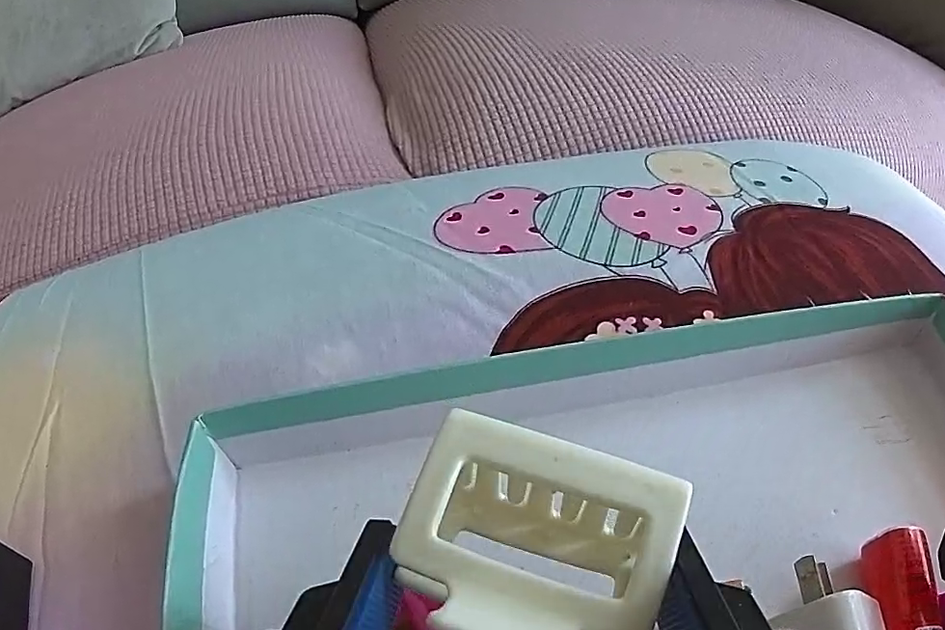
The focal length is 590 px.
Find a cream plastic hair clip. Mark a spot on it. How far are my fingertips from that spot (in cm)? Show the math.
Where the fingertips would meet: at (518, 540), depth ~ 13.1 cm
Cream plastic hair clip: at (543, 551), depth ~ 11.6 cm
Forward = object depth - fingertip depth = 11.6 - 13.1 = -1.5 cm
Right of the fingertips ~ 0.5 cm
Down from the fingertips ~ -0.2 cm
Total distance = sqrt(forward**2 + right**2 + down**2) = sqrt((-1.5)**2 + 0.5**2 + (-0.2)**2) = 1.6 cm
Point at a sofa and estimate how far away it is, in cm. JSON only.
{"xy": [523, 40], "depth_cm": 46.0}
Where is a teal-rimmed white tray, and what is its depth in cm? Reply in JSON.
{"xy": [204, 454], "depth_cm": 16.3}
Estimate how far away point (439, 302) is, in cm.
23.6
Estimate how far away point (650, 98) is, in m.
0.398
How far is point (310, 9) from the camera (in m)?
0.662
